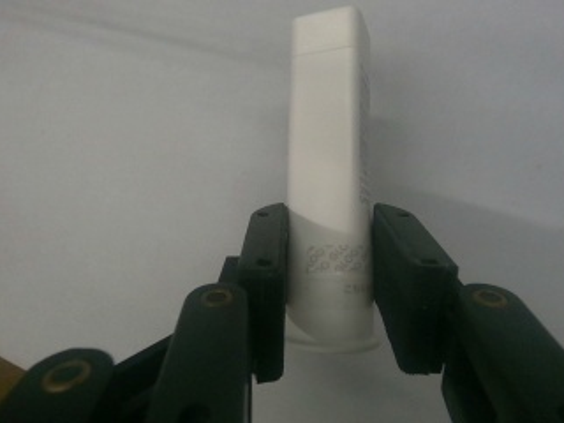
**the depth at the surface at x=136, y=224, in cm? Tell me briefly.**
About 15.7 cm from the camera.

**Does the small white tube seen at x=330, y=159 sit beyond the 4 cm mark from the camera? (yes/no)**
Yes

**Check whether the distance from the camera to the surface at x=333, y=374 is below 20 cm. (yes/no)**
Yes

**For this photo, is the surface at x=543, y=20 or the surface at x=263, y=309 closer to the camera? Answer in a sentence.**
That would be the surface at x=263, y=309.

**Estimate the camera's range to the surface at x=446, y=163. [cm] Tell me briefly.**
Estimated at 13.3 cm.

